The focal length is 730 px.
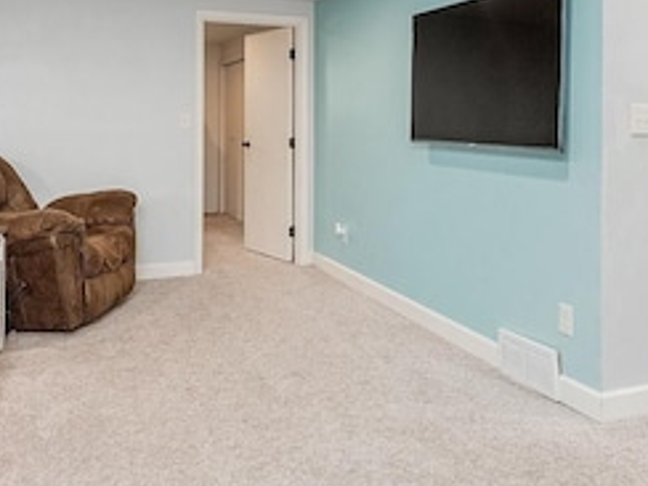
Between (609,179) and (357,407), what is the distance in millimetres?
1317

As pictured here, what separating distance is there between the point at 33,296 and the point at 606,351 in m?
2.79

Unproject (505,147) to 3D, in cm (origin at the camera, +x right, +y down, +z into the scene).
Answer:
(83, -45, 325)

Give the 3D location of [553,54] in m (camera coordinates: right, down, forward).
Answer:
(0.93, -0.77, 2.83)

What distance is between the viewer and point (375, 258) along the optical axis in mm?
4661

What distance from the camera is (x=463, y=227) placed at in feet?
12.0

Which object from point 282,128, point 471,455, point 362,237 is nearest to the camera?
point 471,455

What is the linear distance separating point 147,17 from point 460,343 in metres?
3.09

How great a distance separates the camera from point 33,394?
10.2ft

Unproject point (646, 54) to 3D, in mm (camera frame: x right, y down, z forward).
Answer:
(1259, -740, 2712)

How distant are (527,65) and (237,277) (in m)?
2.87

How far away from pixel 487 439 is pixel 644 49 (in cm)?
157

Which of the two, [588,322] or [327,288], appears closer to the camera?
[588,322]

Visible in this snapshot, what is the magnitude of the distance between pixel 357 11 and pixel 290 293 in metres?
1.90

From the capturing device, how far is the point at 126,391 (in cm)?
315

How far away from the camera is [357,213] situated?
16.1 ft

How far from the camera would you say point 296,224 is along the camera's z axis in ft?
18.7

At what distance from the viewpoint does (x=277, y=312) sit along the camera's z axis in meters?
4.39

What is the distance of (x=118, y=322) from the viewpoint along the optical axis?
4.18 meters

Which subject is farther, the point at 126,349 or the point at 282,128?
the point at 282,128

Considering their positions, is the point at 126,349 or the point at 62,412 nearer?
the point at 62,412

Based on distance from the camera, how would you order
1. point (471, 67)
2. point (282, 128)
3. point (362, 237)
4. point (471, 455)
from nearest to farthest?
1. point (471, 455)
2. point (471, 67)
3. point (362, 237)
4. point (282, 128)

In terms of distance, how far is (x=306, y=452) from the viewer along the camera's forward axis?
2608mm
